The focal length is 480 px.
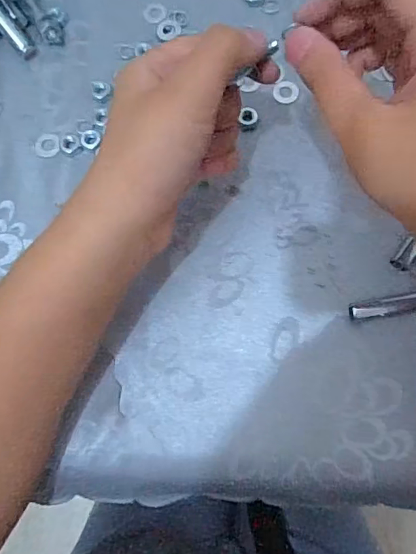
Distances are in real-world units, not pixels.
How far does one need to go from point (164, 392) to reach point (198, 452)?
0.121 feet

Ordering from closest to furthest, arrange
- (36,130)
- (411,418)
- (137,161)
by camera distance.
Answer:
(137,161) → (411,418) → (36,130)

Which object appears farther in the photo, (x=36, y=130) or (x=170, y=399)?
(x=36, y=130)

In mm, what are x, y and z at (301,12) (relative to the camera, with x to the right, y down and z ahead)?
(39, -111, 196)

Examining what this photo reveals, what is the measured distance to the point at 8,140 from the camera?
30.5 centimetres

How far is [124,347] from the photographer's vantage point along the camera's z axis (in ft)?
0.886

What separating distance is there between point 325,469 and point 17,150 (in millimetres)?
262

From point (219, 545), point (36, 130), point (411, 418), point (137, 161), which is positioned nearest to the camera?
point (137, 161)

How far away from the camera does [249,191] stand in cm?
28.9

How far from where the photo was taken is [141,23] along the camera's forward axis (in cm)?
32.3

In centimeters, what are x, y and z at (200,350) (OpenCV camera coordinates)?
(-0.4, 4.1, 26.8)

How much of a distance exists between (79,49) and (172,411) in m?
0.245

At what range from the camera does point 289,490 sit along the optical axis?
25.5 cm

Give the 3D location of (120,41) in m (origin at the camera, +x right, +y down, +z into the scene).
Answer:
(-0.059, -0.159, 0.320)

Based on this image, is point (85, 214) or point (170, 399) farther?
point (170, 399)

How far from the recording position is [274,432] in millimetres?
257

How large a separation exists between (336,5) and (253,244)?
0.432 ft

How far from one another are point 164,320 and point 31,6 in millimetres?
239

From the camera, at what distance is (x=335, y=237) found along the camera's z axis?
0.917 feet

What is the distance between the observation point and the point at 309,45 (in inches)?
7.78

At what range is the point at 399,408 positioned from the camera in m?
0.255

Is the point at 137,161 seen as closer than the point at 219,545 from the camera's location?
Yes

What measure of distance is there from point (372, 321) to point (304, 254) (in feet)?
0.174
